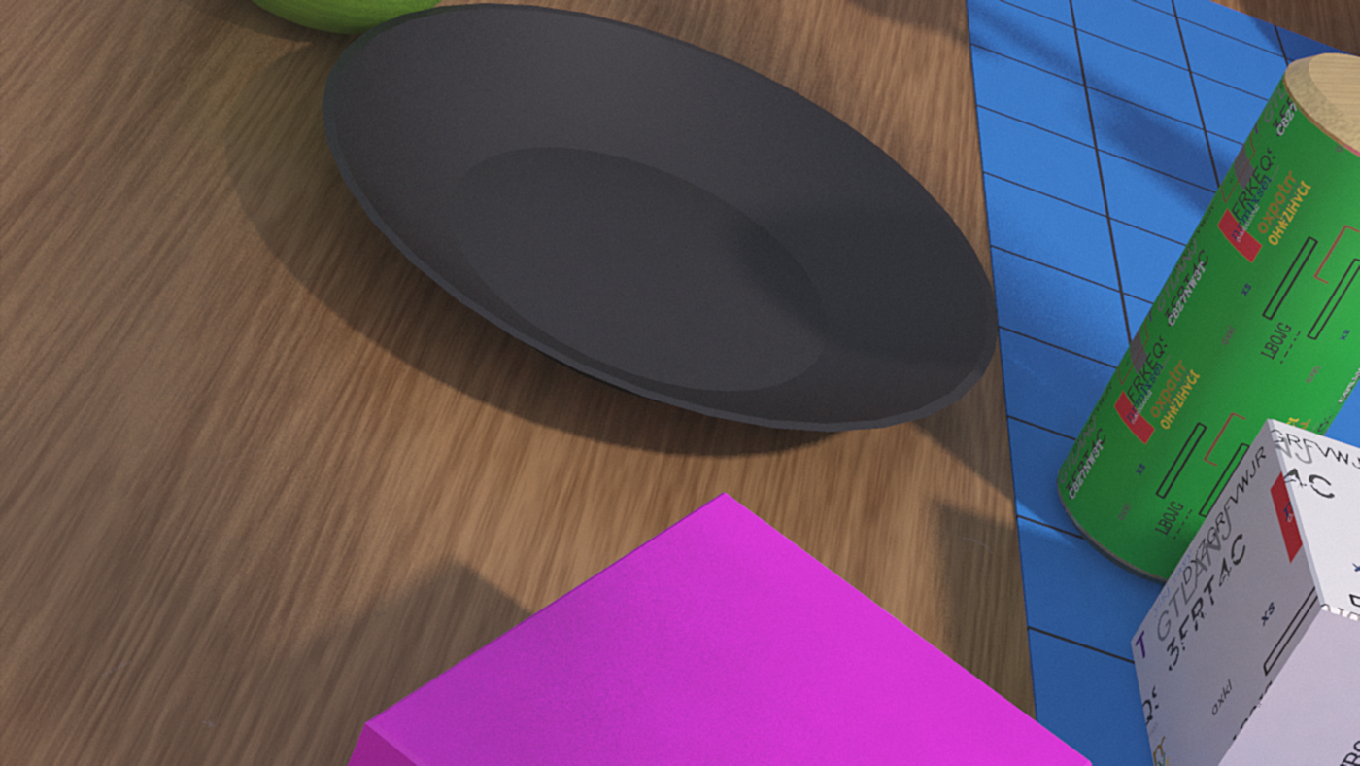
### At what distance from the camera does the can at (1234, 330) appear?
It's about 0.633 metres away.

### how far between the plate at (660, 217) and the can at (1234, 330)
The distance is about 0.170 metres.

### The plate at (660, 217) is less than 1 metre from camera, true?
yep

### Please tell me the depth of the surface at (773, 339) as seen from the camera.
0.697 metres from the camera.

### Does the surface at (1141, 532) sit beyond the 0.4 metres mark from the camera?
yep

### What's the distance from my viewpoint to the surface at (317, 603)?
Its depth is about 0.553 metres.

